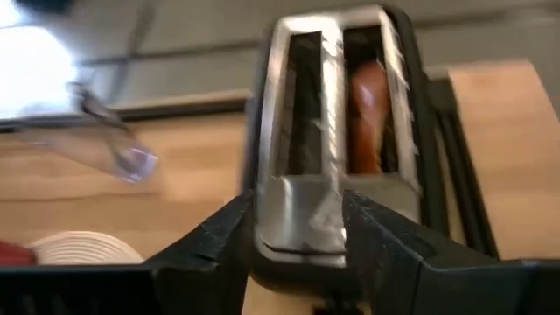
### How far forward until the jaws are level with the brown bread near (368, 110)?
99 millimetres

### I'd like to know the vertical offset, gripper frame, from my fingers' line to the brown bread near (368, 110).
16 millimetres up

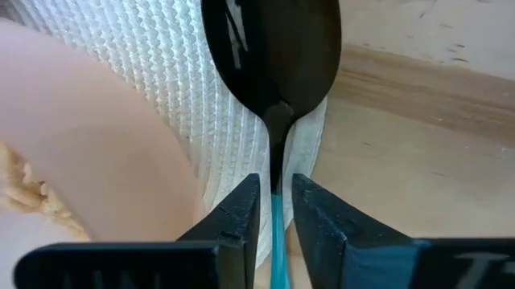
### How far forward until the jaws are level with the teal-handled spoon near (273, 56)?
10 millimetres

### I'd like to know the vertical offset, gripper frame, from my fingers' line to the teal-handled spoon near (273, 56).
52 millimetres up

